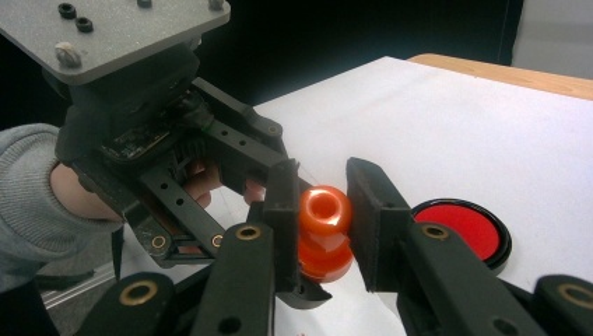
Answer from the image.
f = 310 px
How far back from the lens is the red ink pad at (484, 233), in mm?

About 206 millimetres

